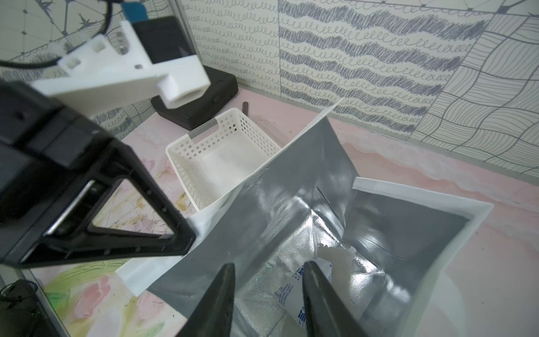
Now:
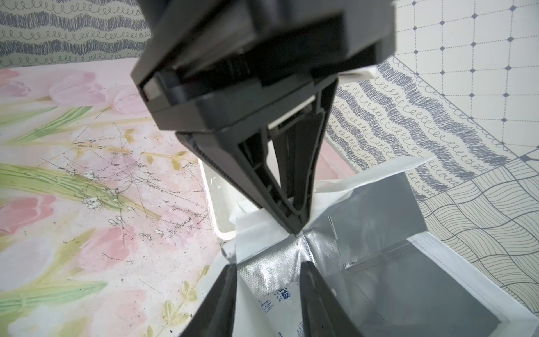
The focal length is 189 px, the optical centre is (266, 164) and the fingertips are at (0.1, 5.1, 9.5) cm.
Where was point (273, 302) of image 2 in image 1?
[293, 283]
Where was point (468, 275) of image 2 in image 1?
[416, 194]
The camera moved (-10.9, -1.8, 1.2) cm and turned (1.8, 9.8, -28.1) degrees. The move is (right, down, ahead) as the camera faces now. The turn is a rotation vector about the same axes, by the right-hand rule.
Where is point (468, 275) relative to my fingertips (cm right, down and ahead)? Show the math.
Match in image 1: (416, 194)
Lens distortion: small
With the camera's turn undone = (416, 194) rotated by (-1.8, -9.8, 28.1) degrees = (342, 251)
Shift in x = 342 - 468 = -126 px
Pixels from centre = 342 - 266 = 76 px
Depth = (focal length · move right - pixels from centre · move ahead) / shift = (189 · (-10.9) - 76 · 1.2) / (-126) = (-2060.1 - 91.2) / (-126) = -2151.3 / (-126) = 17.1 cm
Right of the camera ≈ 18.3 cm
Down from the camera ≈ 9.4 cm
From the fingertips = (right, down, depth) - fingertips = (18.3, 9.4, 17.1) - (0.1, 5.1, 9.5) = (18.2, 4.3, 7.6) cm
Is that point where the fingertips would close? no
